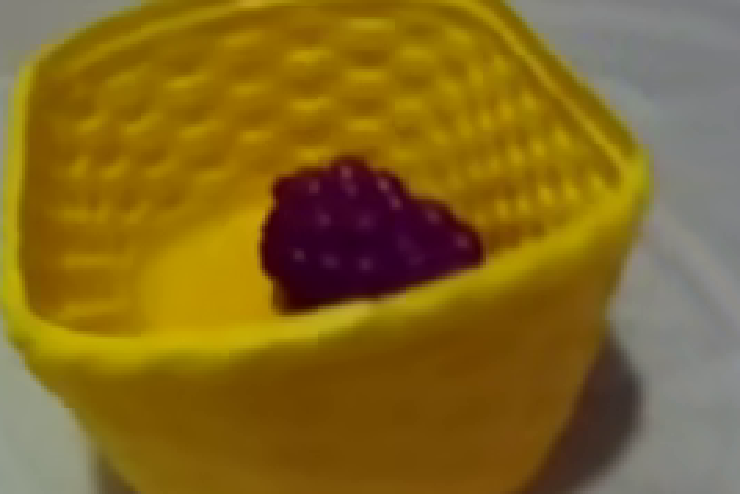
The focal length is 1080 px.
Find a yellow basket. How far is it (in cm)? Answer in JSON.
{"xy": [329, 431], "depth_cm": 26.8}
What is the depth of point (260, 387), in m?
0.25
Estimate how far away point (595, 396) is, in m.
0.35
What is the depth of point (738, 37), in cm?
50.0
